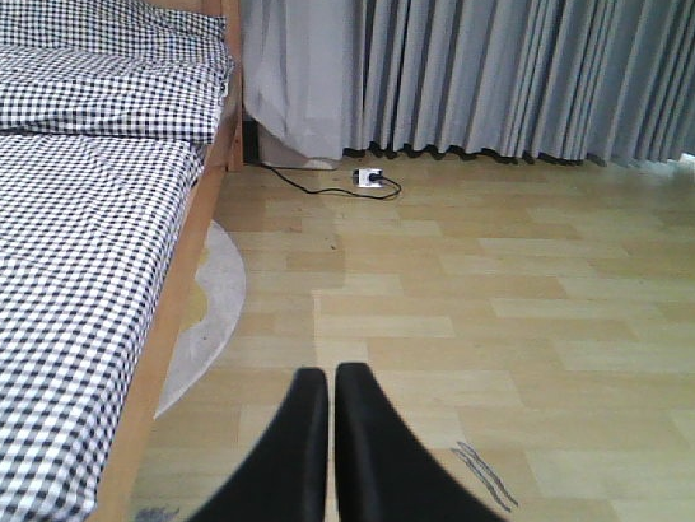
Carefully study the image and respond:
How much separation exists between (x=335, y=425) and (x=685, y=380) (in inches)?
69.47

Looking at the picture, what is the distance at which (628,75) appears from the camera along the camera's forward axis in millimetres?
2687

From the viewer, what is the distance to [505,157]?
114.73 inches

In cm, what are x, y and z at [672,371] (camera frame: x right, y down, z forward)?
(83.0, 28.1, 166.0)

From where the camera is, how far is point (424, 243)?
215.3cm

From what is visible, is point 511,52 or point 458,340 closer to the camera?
point 458,340

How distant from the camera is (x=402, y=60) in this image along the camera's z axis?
2.598 metres

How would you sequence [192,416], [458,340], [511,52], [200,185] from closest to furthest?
[192,416]
[200,185]
[458,340]
[511,52]

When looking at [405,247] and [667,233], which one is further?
[667,233]

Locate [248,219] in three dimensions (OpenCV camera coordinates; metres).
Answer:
(-0.348, -0.146, 2.213)

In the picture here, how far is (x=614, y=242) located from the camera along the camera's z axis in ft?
7.406

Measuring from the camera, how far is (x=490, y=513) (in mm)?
73

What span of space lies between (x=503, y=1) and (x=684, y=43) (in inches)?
31.15

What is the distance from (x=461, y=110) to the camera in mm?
2747

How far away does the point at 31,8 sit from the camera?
76.53 inches

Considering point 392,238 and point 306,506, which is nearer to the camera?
point 306,506

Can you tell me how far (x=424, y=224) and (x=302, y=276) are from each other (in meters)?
0.579

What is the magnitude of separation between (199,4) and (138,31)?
29.0 cm

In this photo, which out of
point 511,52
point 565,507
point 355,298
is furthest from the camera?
point 511,52

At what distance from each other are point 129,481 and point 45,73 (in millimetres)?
1092

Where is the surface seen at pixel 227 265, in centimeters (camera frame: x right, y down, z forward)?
(-36.7, 1.4, 191.7)

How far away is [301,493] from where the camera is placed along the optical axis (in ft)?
0.251

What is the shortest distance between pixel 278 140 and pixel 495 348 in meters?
1.310
